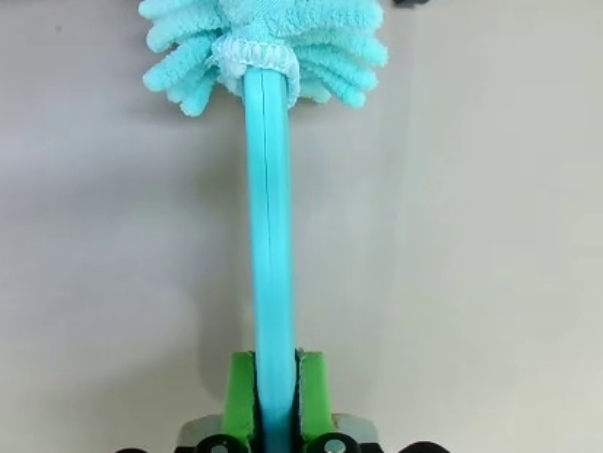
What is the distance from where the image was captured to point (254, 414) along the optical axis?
12.1 centimetres

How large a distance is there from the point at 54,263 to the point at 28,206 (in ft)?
0.07

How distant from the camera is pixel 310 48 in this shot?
0.13m

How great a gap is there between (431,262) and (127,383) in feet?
0.41

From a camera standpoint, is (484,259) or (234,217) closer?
(234,217)

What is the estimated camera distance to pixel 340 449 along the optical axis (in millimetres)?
102

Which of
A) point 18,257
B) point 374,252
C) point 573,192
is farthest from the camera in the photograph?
point 573,192

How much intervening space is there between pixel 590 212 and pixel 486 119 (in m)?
0.07

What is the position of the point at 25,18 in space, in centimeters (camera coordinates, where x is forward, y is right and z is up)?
(16.4, -9.9, 7.6)

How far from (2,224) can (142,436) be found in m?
0.09

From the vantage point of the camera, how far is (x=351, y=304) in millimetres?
201

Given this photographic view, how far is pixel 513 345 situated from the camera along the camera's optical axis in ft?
0.73

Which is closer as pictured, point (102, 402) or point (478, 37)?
point (102, 402)

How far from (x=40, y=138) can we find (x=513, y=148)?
190 mm

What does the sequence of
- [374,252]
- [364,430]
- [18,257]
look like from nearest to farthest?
1. [364,430]
2. [18,257]
3. [374,252]

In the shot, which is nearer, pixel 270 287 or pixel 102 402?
pixel 270 287

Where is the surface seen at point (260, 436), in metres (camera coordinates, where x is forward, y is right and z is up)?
(0.124, -0.010, -0.052)

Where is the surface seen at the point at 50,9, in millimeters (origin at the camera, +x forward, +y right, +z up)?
(166, -90, 80)

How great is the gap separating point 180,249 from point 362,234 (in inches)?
2.70

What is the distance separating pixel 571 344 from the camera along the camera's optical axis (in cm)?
23.3

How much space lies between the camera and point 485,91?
21.2cm

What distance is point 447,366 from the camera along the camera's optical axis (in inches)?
8.44

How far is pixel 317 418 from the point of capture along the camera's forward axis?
0.12 metres
